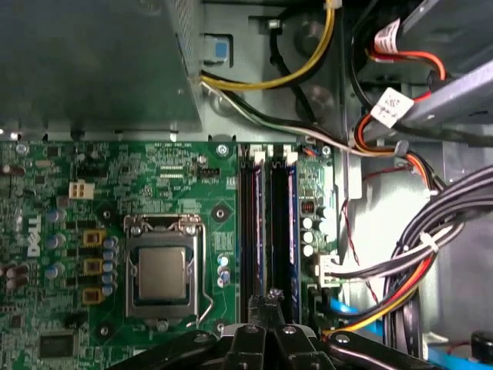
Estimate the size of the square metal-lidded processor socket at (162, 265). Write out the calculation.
Actual size ≈ 3.5 cm
Opposite edges: (162, 247), (162, 301)
Size in pixels = 301 - 247 = 54 px
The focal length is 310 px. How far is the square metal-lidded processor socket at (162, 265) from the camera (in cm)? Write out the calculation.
Distance from the camera = focal length · actual size / size in pixels = 310 · 3.5 / 54 = 20.1 cm
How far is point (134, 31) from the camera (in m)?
0.10
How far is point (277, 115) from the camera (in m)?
0.23
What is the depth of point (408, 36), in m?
0.17
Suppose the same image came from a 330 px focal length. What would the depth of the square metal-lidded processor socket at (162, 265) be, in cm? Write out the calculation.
Distance from the camera = focal length · actual size / size in pixels = 330 · 3.5 / 54 = 21.4 cm
